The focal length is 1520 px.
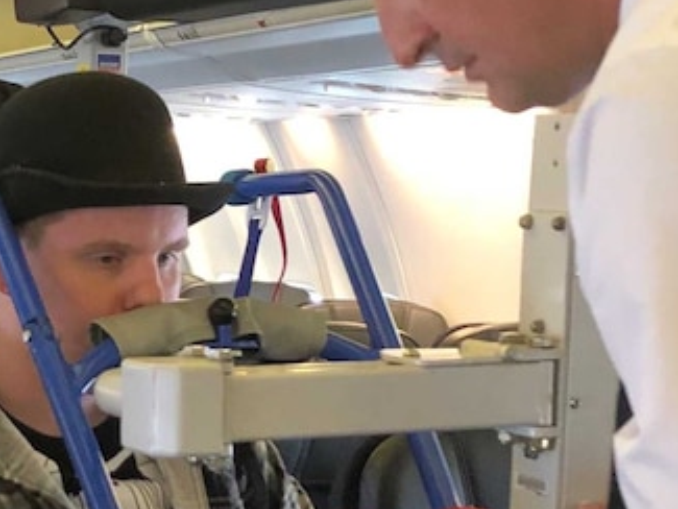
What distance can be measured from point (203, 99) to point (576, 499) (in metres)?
5.54

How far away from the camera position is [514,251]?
24.0ft

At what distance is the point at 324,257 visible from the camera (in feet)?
29.1

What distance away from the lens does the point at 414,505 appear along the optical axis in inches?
119

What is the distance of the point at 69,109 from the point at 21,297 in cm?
30

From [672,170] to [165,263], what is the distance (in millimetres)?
1109

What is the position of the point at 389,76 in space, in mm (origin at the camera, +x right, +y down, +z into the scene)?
(167, -611, 5261)

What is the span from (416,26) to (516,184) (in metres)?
6.06

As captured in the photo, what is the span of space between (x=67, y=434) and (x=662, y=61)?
0.89 metres

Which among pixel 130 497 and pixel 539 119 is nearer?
pixel 539 119

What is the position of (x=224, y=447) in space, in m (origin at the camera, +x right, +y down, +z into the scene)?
(-0.09, 0.16, 1.23)

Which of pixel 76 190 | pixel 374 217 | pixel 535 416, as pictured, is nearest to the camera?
pixel 535 416

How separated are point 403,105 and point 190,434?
5.47 meters

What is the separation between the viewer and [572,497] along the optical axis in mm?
1454

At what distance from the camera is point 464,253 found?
7582mm

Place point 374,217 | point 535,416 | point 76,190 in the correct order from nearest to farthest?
point 535,416
point 76,190
point 374,217

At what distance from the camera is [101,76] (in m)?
1.91

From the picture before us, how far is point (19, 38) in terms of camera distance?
6594 millimetres

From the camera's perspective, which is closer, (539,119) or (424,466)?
(539,119)

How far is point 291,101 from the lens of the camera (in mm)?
6553

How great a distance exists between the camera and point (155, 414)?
1.22 metres

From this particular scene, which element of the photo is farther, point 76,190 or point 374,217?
point 374,217

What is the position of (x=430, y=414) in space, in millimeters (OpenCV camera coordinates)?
(78, 139, 1348)
